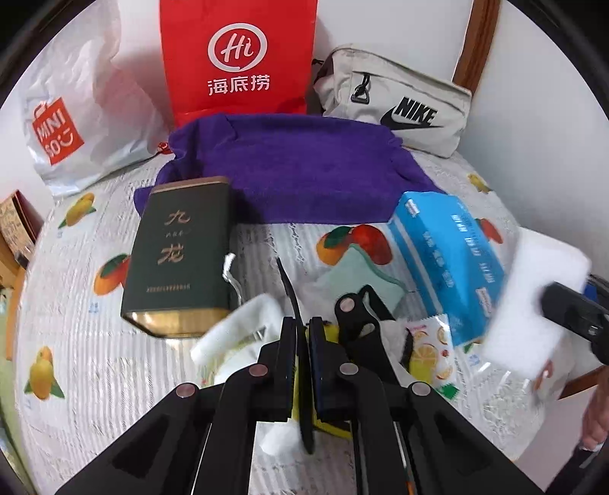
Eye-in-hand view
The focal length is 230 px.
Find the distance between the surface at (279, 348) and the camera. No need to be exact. Approx. 4 in.
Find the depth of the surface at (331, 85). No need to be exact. Approx. 13 in.
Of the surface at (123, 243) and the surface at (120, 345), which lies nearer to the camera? The surface at (120, 345).
